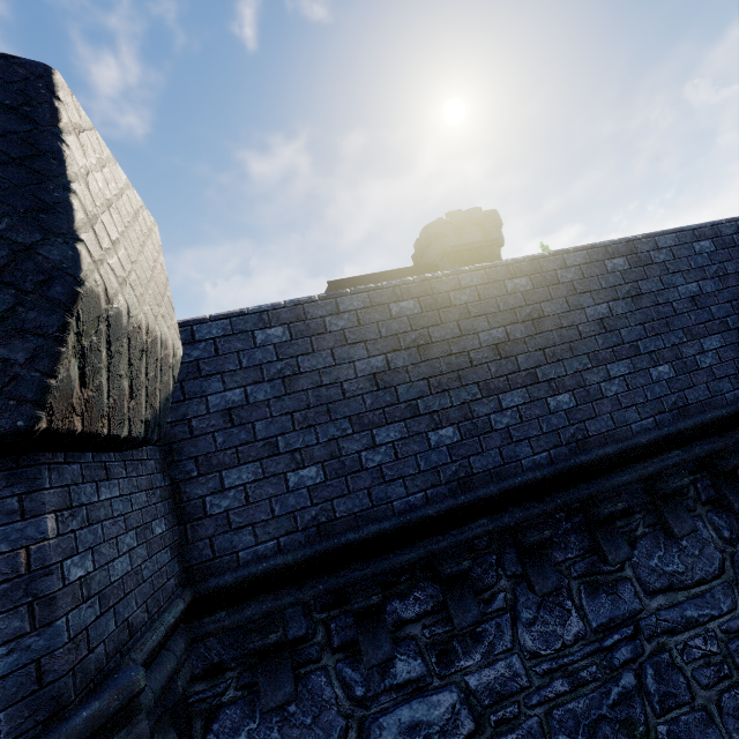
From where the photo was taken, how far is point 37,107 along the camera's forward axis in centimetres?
173

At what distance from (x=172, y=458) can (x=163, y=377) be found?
1262 millimetres

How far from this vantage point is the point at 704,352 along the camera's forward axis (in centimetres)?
480

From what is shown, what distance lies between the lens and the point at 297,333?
396 cm

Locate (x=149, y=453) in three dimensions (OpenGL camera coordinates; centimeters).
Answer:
(-187, -71, -315)

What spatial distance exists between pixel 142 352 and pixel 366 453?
7.46ft

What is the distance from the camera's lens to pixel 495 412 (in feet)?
13.6

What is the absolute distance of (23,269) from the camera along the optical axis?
5.13 ft

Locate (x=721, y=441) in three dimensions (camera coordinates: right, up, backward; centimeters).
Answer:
(440, -90, -463)

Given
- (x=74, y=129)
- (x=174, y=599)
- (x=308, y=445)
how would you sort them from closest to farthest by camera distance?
(x=74, y=129) < (x=174, y=599) < (x=308, y=445)

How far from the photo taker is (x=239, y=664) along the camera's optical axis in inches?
143

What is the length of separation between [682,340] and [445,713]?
5221mm

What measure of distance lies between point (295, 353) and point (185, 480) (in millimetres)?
1593

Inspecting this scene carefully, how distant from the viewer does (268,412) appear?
147 inches

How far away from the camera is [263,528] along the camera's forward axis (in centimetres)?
349

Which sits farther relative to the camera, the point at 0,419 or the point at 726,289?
the point at 726,289

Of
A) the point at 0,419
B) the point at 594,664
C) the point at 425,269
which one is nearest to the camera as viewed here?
the point at 0,419

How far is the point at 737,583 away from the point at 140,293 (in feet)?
23.9

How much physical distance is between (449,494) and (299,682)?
2.39 metres

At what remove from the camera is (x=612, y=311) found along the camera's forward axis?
15.4 feet

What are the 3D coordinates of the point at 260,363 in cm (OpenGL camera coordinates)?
(-113, 7, -382)

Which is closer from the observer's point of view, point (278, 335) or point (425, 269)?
point (278, 335)

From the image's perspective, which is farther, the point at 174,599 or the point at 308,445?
the point at 308,445
